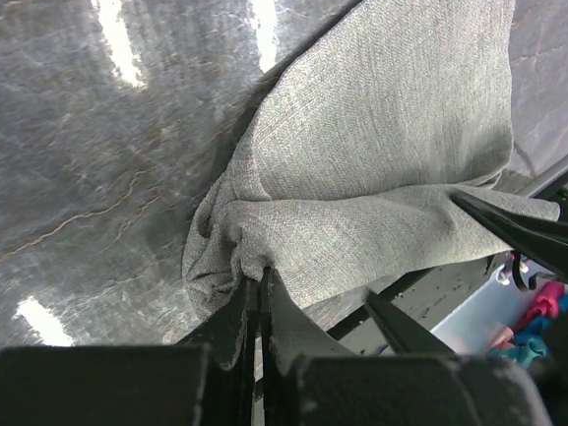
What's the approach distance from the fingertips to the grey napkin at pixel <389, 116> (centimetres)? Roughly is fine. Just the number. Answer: 7
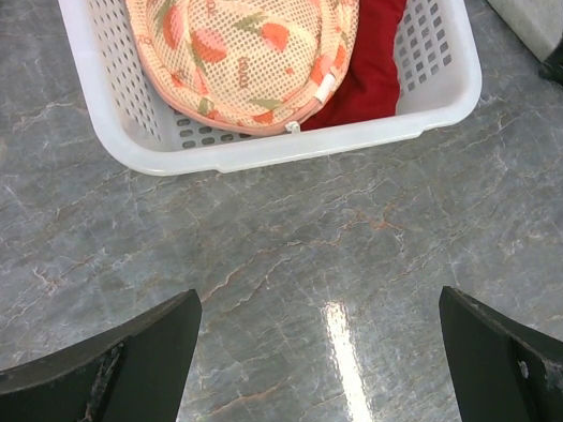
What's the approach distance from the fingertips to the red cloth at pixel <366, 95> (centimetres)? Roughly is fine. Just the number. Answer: 24
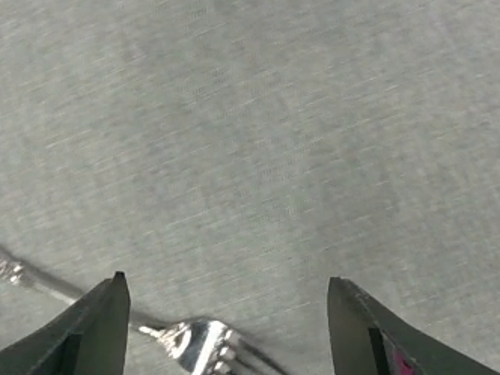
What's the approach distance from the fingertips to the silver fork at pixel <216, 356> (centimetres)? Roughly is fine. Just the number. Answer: 4
